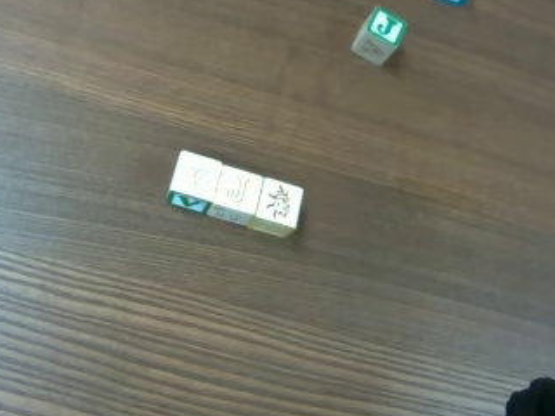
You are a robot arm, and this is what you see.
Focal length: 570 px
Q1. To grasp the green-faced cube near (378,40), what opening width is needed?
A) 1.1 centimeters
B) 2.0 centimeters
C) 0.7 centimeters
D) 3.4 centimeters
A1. D

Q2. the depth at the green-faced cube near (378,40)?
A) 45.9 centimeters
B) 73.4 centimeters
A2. A

